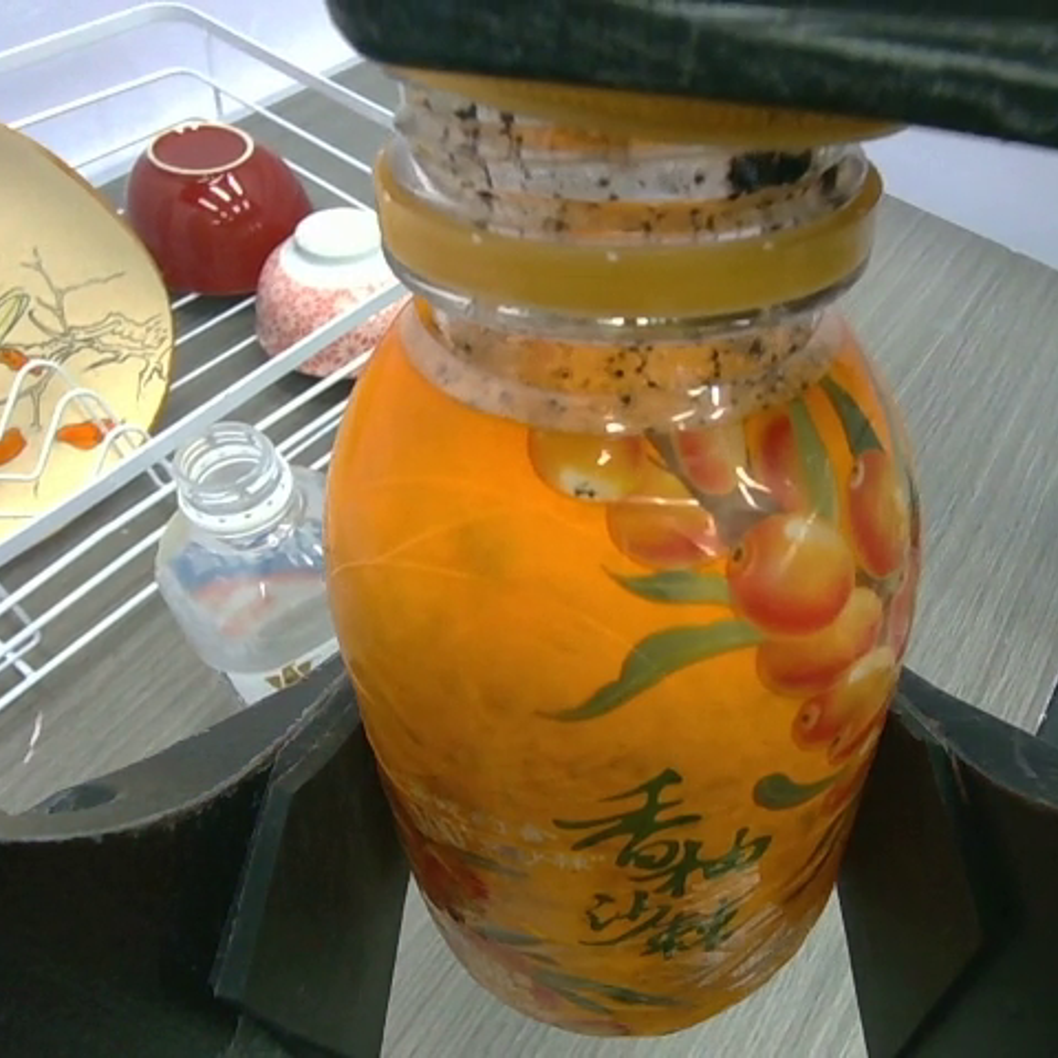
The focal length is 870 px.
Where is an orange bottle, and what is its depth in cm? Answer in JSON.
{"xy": [622, 508], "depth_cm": 6.8}
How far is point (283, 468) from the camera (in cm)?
25.1
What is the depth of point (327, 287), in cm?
46.3
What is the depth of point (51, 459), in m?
0.417
